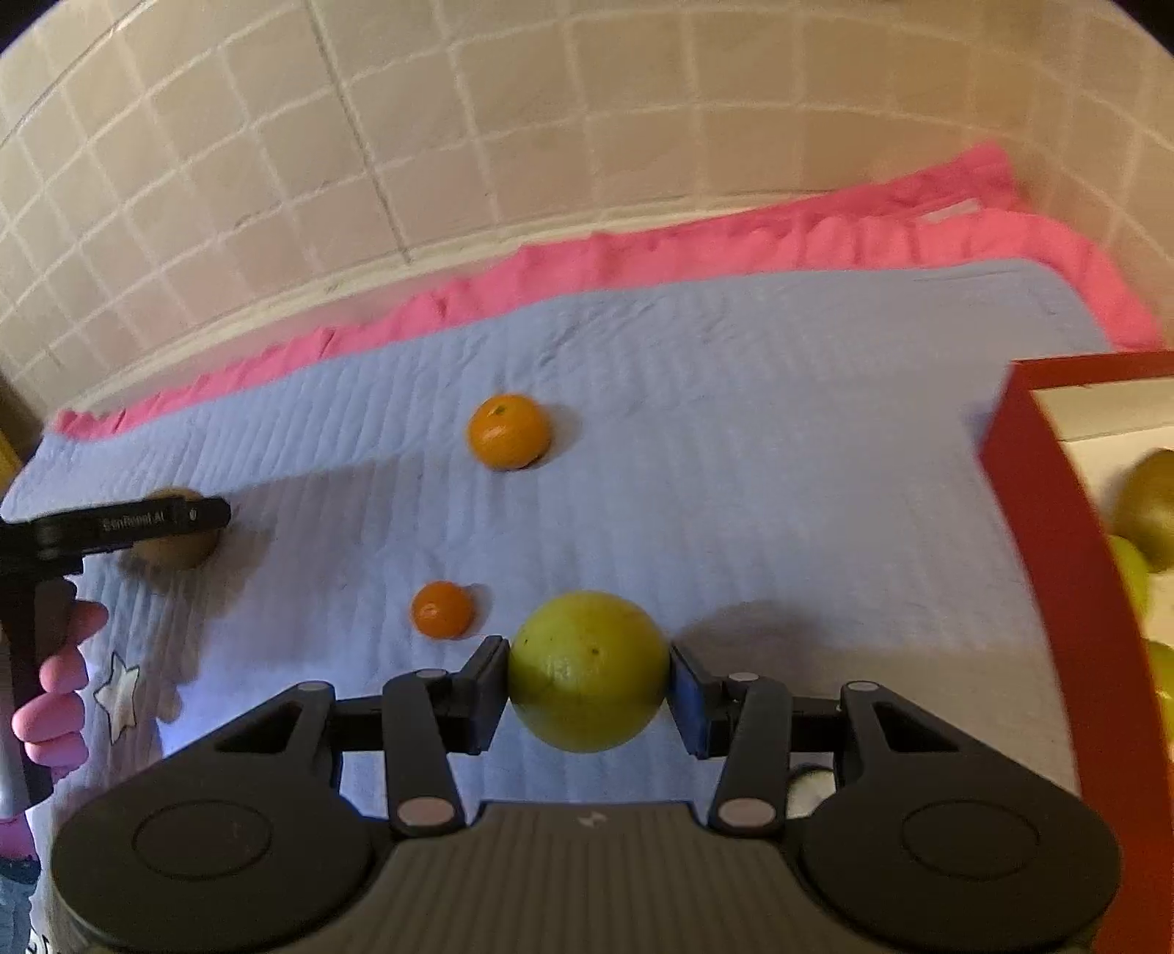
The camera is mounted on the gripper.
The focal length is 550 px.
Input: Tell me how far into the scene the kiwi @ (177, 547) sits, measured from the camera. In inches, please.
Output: 10.0 in.
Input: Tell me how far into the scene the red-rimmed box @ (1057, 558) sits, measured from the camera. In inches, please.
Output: 6.7 in.
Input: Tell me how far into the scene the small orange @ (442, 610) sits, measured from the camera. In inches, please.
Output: 8.6 in.
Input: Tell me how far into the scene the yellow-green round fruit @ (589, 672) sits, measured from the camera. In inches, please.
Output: 4.7 in.
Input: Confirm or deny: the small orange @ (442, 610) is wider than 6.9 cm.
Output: No.
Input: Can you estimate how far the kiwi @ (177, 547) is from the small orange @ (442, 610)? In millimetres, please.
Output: 185 mm.
